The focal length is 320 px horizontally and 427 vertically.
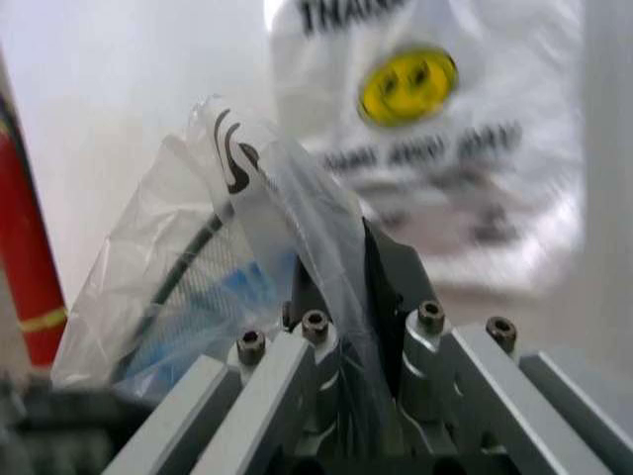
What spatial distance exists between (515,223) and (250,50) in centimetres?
37.9

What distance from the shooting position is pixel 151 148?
56.3 cm

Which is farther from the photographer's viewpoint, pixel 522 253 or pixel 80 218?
pixel 80 218

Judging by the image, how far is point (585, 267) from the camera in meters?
0.370

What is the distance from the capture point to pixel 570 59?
0.294 m

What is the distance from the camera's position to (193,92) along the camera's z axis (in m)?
0.509

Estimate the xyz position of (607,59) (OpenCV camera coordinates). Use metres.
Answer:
(0.303, -0.140, 0.327)

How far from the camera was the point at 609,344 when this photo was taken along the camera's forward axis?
1.243ft

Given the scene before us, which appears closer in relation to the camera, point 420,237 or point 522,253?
point 522,253

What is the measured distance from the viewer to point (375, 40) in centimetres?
37.5

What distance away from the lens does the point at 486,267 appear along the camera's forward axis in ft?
1.131

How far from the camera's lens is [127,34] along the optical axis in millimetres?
530

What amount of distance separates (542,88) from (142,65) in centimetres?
56.5

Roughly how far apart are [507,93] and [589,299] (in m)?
0.217

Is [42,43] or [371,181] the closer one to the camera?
[371,181]

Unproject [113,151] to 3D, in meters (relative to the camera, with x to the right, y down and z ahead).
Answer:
(-0.376, -0.125, 0.596)

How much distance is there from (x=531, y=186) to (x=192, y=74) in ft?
1.560
